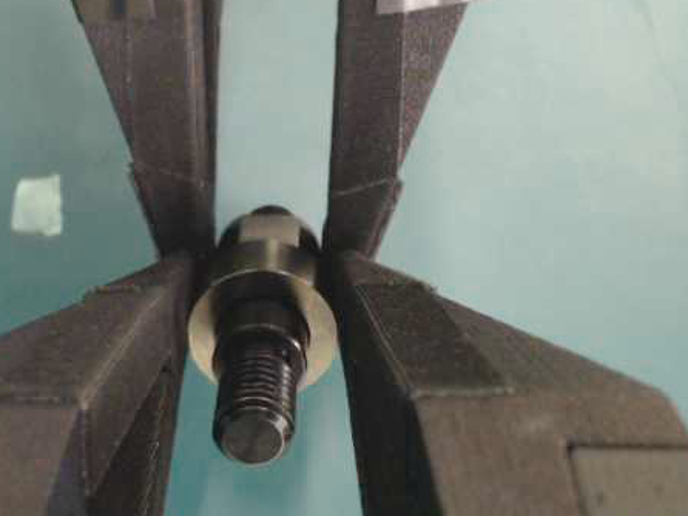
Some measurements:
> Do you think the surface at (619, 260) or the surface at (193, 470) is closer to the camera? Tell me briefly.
the surface at (193, 470)
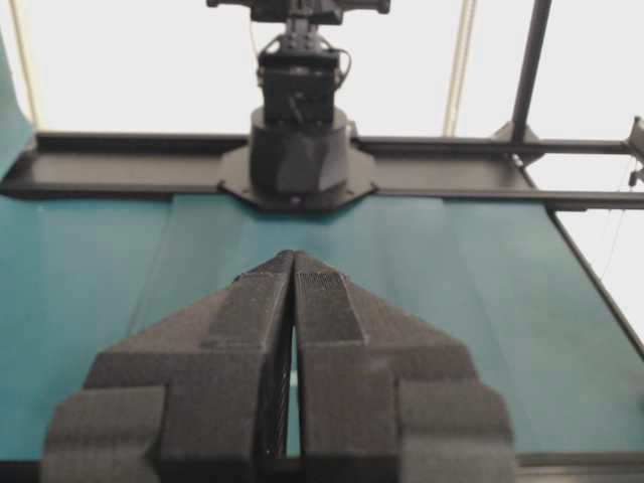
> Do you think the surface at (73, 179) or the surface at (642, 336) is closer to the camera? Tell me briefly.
the surface at (642, 336)
